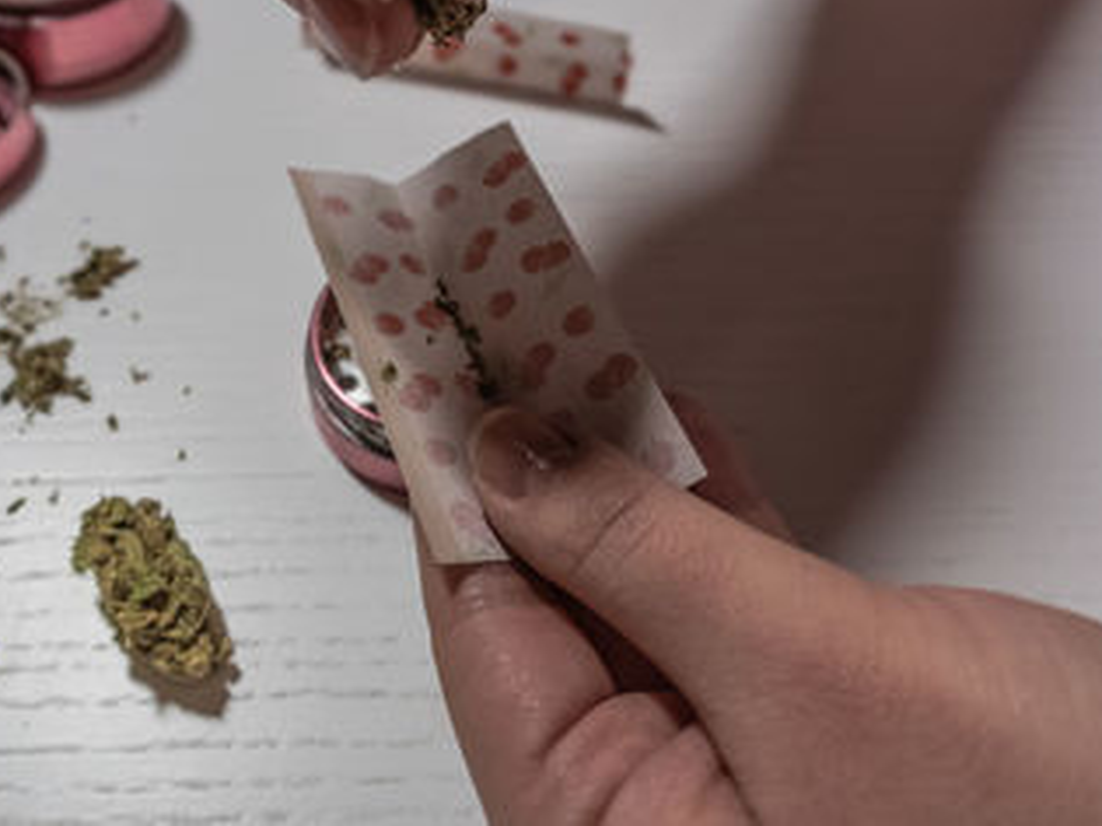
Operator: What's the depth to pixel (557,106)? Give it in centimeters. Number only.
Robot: 32.1
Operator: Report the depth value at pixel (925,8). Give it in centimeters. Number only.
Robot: 34.3
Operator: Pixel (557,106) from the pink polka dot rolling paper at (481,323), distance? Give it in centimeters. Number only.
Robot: 9.4
